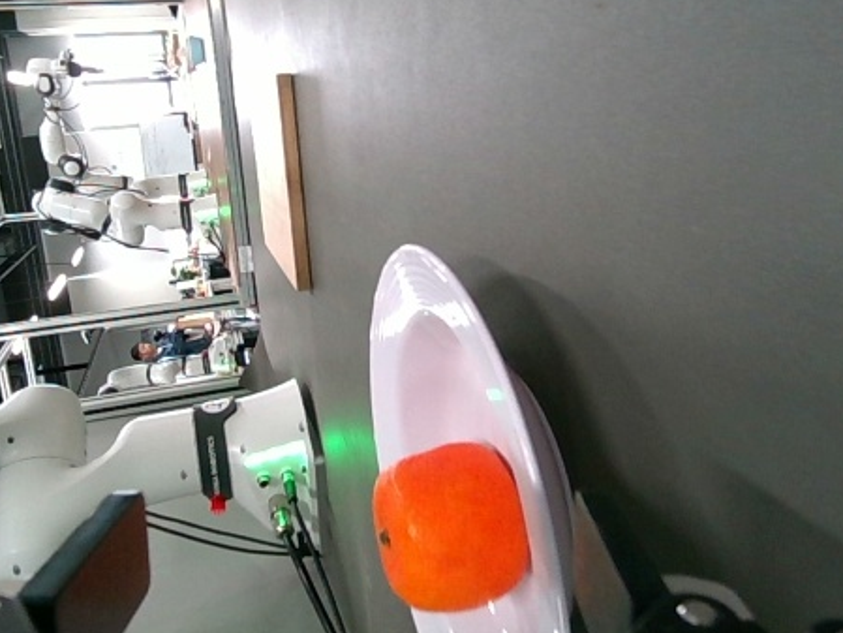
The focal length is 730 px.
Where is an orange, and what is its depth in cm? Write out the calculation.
Pixel: (449, 526)
Opposite edges: (437, 445), (466, 610)
Apparent size = √((466 - 437)² + (610 - 445)²) = 168 px
Real size ≈ 6.2 cm
Depth = focal length × real size / apparent size = 730 × 6.2 / 168 = 26.9 cm
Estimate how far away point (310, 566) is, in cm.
93.1
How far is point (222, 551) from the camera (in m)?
0.999
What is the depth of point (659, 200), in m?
0.194
